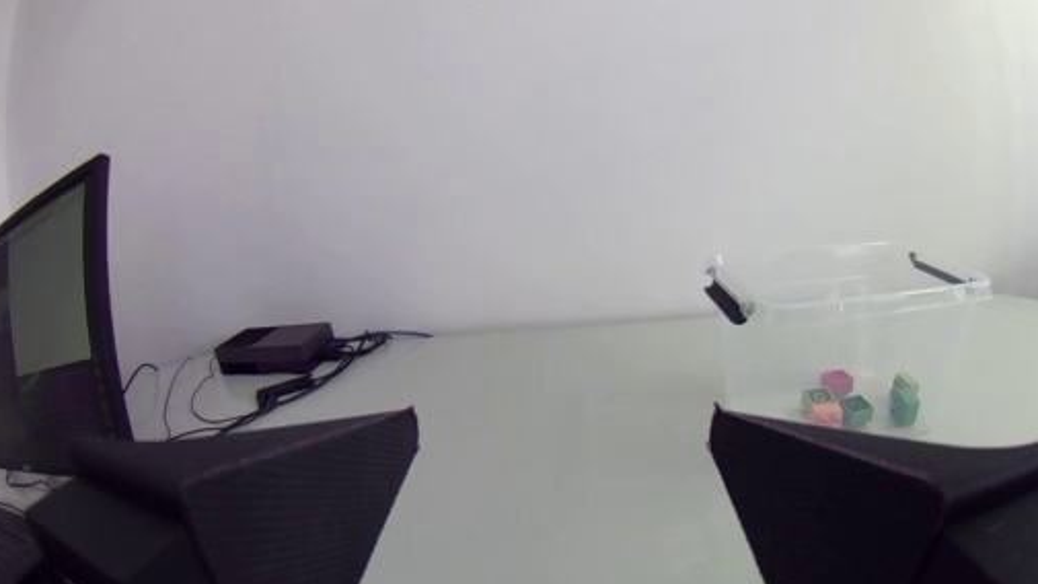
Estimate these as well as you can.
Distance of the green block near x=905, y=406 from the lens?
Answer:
38.2 cm
